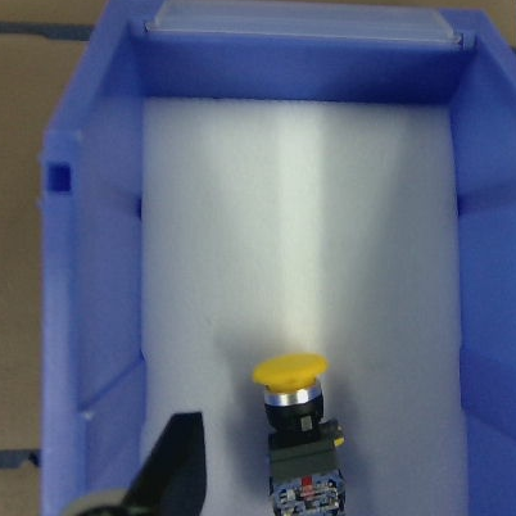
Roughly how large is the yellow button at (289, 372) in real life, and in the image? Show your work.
Real span: about 3.4 cm
Edges: (253, 372), (322, 372)
Span in pixels = 322 - 253 = 69 px
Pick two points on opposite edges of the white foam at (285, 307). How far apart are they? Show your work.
Real span: about 17.0 cm
Edges: (143, 307), (458, 307)
Span in pixels = 458 - 143 = 315 px
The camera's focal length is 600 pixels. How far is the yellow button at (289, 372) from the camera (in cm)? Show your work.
Distance from the camera = focal length * real span / span in pixels = 600 * 3.4 / 69 = 29.6 cm
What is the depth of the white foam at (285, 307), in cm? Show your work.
Distance from the camera = focal length * real span / span in pixels = 600 * 17.0 / 315 = 32.4 cm
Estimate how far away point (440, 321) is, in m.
0.33
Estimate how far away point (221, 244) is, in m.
0.32
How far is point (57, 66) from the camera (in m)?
0.35
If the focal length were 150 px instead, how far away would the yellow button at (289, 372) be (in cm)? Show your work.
Distance from the camera = focal length * real span / span in pixels = 150 * 3.4 / 69 = 7.4 cm
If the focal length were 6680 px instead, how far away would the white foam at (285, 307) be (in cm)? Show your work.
Distance from the camera = focal length * real span / span in pixels = 6680 * 17.0 / 315 = 360.5 cm
